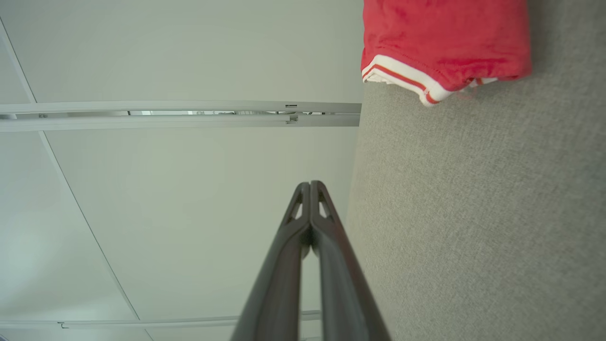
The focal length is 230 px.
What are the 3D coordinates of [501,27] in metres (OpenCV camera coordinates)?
(0.100, -0.072, 0.114)

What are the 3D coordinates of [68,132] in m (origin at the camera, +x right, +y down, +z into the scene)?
(-0.692, -0.110, 0.664)

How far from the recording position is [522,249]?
13.2 centimetres

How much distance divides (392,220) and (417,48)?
7.47 inches

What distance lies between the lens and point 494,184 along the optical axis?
0.487 feet

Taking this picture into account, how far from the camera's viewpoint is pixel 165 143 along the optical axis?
708mm

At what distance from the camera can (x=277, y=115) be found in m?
0.716

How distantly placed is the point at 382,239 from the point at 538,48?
25.0 centimetres

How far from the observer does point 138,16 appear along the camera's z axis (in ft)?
1.910

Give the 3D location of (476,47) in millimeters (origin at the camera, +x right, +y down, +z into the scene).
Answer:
(95, -67, 126)

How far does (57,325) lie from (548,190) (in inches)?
69.97

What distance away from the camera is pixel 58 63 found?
613mm

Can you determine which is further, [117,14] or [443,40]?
[117,14]

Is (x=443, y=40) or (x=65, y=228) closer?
(x=443, y=40)

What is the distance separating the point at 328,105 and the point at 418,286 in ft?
1.921

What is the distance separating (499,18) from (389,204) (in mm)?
210

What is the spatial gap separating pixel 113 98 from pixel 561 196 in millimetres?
899

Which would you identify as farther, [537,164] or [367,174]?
[367,174]

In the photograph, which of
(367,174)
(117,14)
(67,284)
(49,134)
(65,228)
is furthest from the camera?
(67,284)

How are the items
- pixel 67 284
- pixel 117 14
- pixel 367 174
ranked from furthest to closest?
pixel 67 284
pixel 117 14
pixel 367 174

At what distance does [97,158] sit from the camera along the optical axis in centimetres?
70.7

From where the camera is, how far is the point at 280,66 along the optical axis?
0.667m

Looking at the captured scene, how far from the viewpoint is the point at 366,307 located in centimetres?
5.4
